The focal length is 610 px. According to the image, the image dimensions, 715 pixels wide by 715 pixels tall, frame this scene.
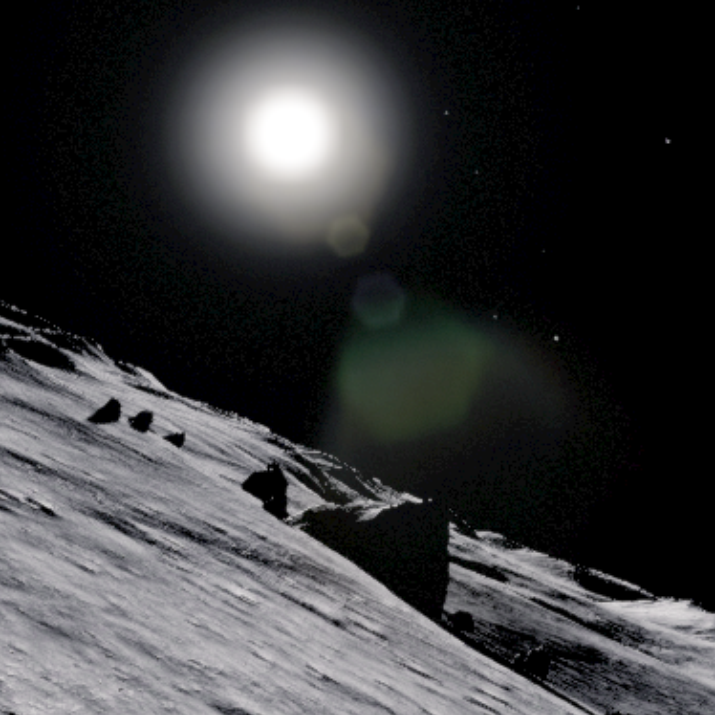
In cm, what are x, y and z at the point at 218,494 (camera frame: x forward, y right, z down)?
(3568, -770, 727)

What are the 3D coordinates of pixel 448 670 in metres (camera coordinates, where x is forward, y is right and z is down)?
(20.55, 2.80, 9.37)

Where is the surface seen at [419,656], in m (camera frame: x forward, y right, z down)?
(20.52, 1.92, 8.98)

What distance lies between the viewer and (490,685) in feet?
69.5

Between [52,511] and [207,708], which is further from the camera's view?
[52,511]

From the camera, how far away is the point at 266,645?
14860 mm

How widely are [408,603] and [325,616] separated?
53.6 feet

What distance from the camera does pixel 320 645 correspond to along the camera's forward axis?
16881mm

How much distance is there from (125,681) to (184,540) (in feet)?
38.6

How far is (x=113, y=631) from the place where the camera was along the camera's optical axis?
11596 mm

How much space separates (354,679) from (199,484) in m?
22.0

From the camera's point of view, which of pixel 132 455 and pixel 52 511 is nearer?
pixel 52 511

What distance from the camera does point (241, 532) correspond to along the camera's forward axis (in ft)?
91.7

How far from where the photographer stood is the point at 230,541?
24642mm

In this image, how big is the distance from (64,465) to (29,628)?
15567 millimetres

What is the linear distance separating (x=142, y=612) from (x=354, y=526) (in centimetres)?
3294

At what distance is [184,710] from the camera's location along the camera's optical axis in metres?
10.1

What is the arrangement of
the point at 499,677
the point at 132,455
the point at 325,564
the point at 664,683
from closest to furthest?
the point at 499,677 → the point at 325,564 → the point at 132,455 → the point at 664,683

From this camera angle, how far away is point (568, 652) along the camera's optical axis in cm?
7309

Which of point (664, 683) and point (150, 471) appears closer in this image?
point (150, 471)

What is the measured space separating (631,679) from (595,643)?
11377mm

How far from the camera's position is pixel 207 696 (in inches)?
428

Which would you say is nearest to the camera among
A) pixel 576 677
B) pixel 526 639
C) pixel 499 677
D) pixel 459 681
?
pixel 459 681
